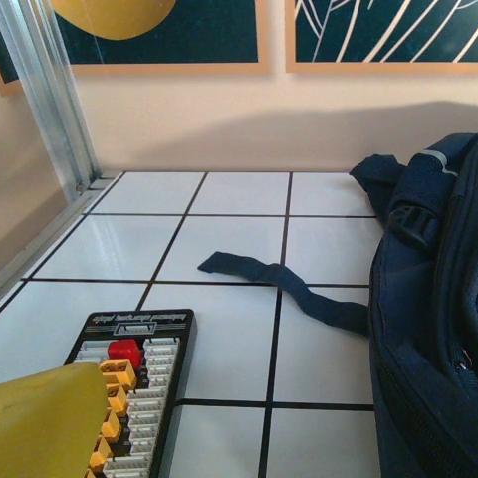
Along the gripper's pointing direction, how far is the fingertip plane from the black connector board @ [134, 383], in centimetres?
8.3 cm.

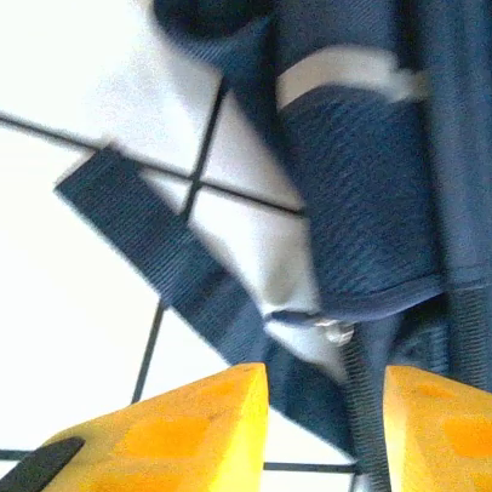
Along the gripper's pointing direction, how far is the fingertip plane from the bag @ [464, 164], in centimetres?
7.9 cm.

